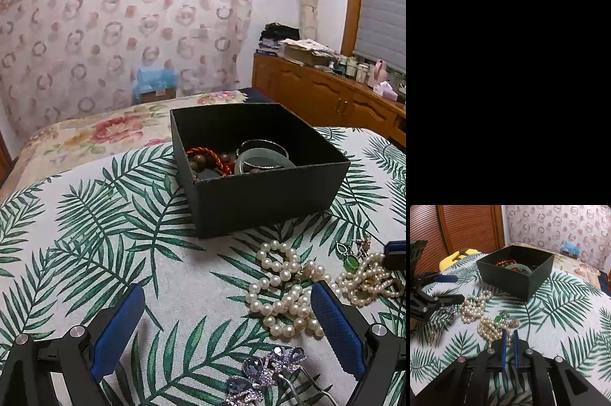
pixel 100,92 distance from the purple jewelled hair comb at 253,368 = 208.6 cm.
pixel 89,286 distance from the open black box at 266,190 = 14.5 cm.
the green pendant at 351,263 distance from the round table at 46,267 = 25.5 cm.
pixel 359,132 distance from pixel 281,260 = 33.8 cm.
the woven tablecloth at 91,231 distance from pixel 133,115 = 107.8 cm.
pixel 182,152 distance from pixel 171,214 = 5.4 cm.
